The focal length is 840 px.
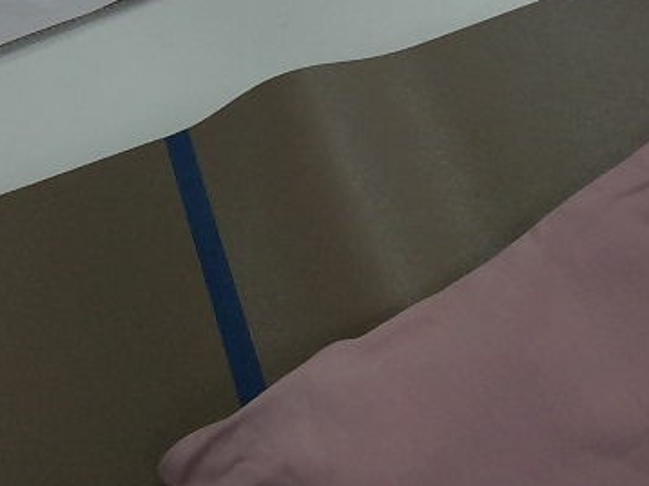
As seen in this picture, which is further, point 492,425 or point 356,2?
point 356,2

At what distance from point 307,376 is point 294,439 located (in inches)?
0.82

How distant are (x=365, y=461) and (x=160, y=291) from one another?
9.6 centimetres

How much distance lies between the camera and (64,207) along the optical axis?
1.083 feet

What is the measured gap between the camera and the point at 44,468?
11.15 inches

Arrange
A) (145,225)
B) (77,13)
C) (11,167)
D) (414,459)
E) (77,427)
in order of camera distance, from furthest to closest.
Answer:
(77,13), (11,167), (145,225), (77,427), (414,459)

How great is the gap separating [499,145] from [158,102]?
0.777ft

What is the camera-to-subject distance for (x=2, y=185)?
470mm

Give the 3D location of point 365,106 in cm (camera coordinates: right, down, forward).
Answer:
(1.6, -5.4, 33.0)

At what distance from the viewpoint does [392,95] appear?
331mm

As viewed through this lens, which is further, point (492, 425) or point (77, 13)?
point (77, 13)

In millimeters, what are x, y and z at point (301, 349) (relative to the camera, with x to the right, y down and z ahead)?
(-8, 36, 289)

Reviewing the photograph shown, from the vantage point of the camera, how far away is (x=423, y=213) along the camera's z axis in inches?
12.00

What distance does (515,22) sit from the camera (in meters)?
0.338

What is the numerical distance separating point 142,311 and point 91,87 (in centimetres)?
23.4

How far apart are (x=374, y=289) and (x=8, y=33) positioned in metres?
0.345

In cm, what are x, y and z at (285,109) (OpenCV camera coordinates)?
(-1.6, -5.3, 33.4)

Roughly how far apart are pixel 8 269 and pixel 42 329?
3.1 cm

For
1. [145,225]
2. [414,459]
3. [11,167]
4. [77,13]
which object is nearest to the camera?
[414,459]

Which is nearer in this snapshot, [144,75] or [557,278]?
[557,278]

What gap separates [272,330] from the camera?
29.3 cm

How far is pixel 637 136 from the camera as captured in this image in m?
0.306

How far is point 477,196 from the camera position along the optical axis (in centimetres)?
30.5
